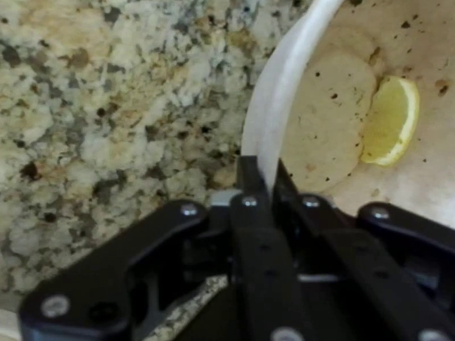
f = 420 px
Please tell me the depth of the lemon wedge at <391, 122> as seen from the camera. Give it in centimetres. approx. 24.7 centimetres
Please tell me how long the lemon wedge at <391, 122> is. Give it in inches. approx. 2.1 inches
